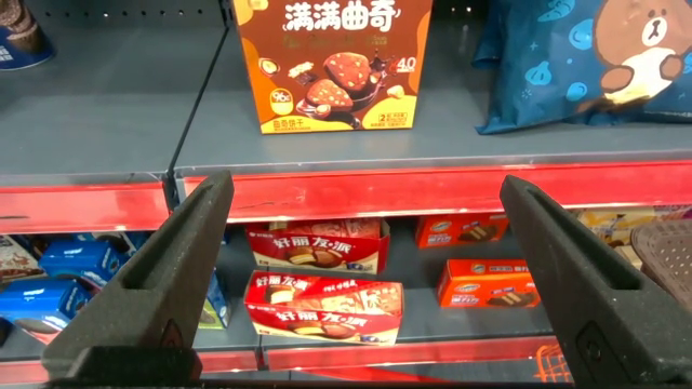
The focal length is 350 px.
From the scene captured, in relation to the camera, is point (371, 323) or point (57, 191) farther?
point (371, 323)

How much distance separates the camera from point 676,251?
12.28 inches

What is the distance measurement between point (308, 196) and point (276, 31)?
0.128 meters

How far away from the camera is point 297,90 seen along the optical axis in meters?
0.286

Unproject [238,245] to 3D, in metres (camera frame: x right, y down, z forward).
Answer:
(-0.216, 0.107, 0.718)

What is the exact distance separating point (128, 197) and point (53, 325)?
411 mm

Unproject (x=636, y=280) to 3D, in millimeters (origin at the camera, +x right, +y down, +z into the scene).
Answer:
(64, 19, 77)

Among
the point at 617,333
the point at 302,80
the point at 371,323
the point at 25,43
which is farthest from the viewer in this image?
the point at 371,323

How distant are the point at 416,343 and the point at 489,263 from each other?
7.33 inches

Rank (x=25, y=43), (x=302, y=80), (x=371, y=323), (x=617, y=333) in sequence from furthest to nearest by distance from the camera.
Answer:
1. (x=371, y=323)
2. (x=25, y=43)
3. (x=302, y=80)
4. (x=617, y=333)

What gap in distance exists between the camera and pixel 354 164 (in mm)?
296

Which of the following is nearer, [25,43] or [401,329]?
[25,43]

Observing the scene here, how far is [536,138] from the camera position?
1.008 ft

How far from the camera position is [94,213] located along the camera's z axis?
0.989 feet

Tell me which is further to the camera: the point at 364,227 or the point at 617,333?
the point at 364,227

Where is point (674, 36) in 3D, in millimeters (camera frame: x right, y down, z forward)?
(242, -115, 258)

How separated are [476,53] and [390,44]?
181mm

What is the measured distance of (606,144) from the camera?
30.0 centimetres

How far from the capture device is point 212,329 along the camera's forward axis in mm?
621

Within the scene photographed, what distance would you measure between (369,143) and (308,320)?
1.179 feet

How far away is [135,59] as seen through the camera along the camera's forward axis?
408 millimetres

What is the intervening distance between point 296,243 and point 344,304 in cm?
15.7

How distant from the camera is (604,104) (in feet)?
0.951
